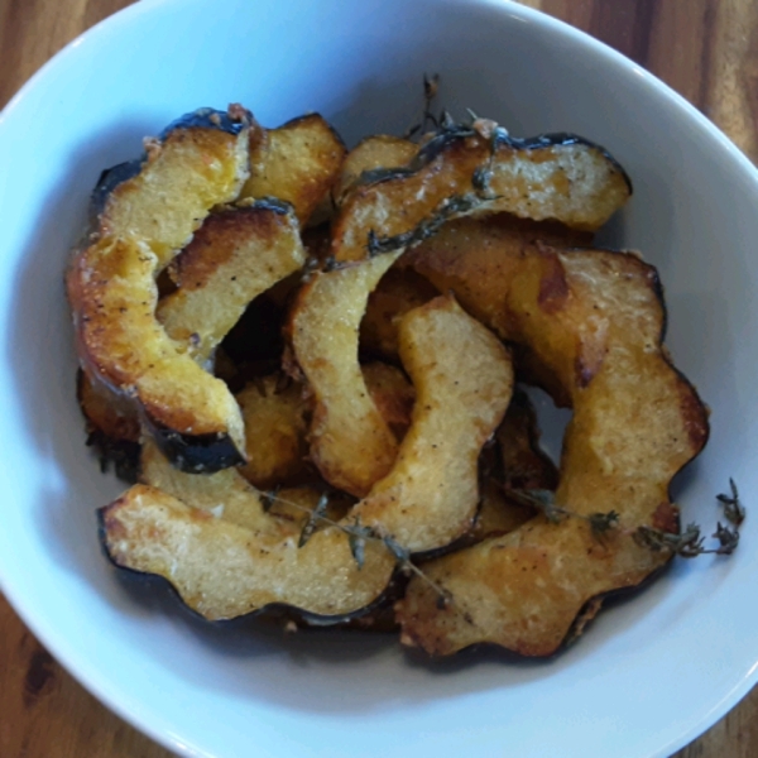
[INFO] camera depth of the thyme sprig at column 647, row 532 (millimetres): 298
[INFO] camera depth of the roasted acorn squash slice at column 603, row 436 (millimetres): 309
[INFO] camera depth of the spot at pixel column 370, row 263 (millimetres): 313
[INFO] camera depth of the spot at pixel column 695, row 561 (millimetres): 304
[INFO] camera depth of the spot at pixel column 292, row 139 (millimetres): 326
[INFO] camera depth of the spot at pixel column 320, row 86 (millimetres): 347
